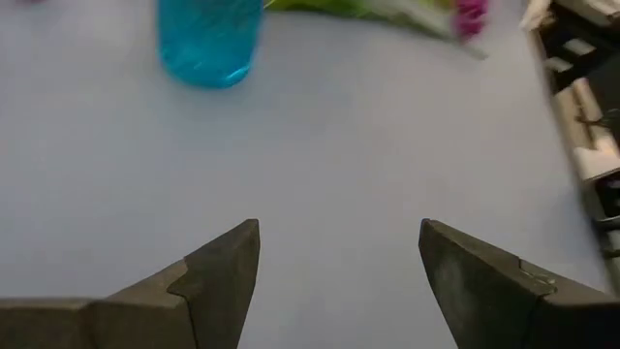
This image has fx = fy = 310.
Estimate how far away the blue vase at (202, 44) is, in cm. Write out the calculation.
Real span ≈ 5.9 cm
Endpoints: (159, 44), (255, 44)
Apparent span = 255 − 159 = 96 px
Depth = focal length × real span / apparent span = 310 × 5.9 / 96 = 19.1 cm
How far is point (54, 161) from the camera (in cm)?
15.5
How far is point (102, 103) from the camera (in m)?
0.177
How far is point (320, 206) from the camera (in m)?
0.194
